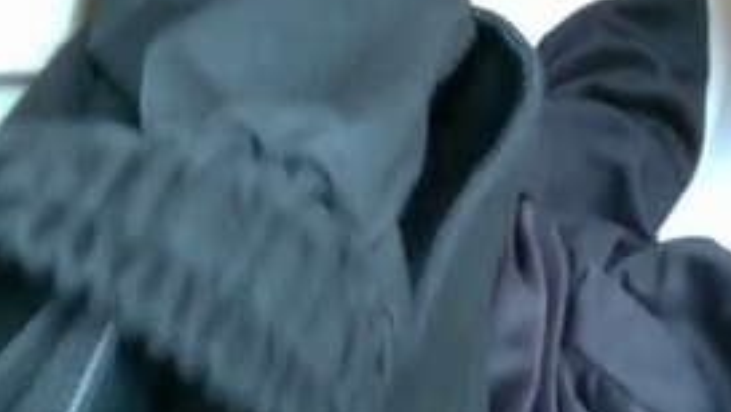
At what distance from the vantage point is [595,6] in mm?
441

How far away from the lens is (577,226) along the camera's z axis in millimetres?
397

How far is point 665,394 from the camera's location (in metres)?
0.306

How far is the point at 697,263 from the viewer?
0.358 metres

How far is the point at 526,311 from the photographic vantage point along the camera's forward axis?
322 millimetres

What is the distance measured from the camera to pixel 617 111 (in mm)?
423

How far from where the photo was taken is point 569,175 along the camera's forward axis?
415 mm

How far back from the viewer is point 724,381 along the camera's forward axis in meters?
0.309
